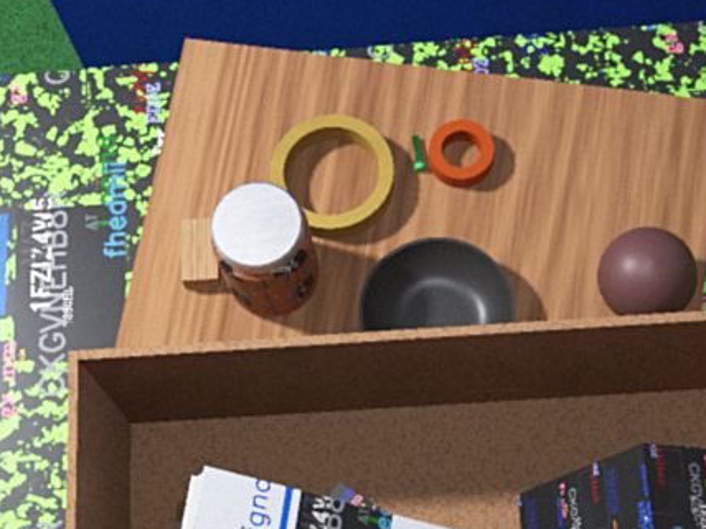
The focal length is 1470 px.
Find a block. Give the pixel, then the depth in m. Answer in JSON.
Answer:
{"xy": [198, 256], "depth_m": 1.140}

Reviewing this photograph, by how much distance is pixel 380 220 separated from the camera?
116.2 cm

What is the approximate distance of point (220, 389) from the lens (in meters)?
1.04

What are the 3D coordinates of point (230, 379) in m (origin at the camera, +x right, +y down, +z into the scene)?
(-0.085, 0.080, 1.016)

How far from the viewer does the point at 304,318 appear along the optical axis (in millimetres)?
1137

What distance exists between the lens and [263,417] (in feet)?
3.63

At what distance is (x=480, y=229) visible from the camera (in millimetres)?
1153

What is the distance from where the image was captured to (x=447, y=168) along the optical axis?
1.15m

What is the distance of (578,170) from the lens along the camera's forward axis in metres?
1.17

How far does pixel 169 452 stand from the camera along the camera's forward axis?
110.3 centimetres
